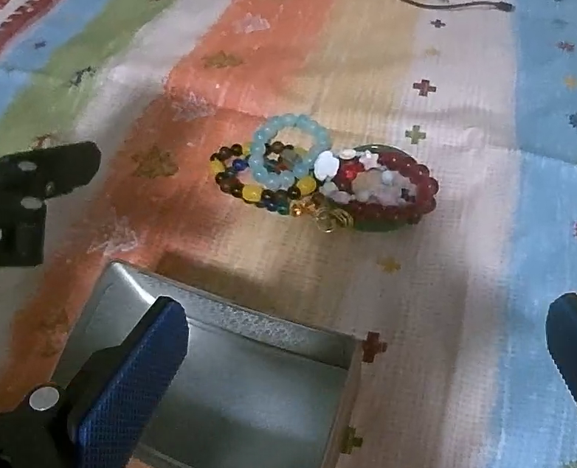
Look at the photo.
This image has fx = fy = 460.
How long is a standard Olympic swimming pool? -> A standard Olympic swimming pool is 50 metres long.
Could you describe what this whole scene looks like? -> A small pile of colourful beaded jewellery lies on a cloth with broad stripes in orange, cream, green and blue, dotted with small star-like and cross-like patterns. An empty grey metal container sits in front of it, and dark gripper parts show at the edges of the view.
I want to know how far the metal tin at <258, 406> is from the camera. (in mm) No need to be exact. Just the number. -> 249
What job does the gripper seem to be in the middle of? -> It seems to be getting ready to pick up the beaded jewellery, perhaps to put it in the metal container.
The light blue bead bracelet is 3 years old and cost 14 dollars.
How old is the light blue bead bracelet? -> 3 years old
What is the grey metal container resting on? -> It is resting on a striped, patterned cloth.
